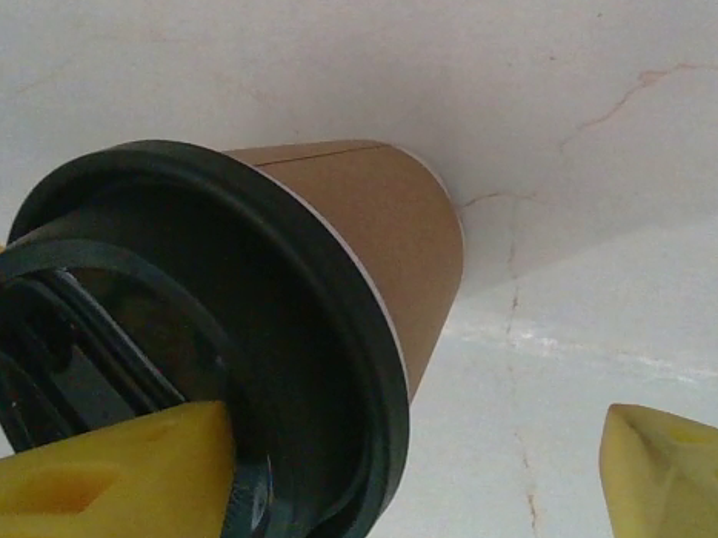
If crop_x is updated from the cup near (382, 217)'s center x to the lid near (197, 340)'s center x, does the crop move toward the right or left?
left

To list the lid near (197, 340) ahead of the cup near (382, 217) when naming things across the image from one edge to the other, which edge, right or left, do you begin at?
left

